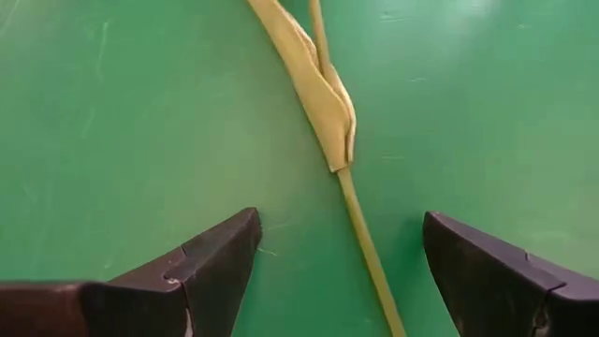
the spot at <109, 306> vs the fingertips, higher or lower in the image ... lower
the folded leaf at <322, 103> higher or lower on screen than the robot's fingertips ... higher
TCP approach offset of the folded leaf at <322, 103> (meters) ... 0.011
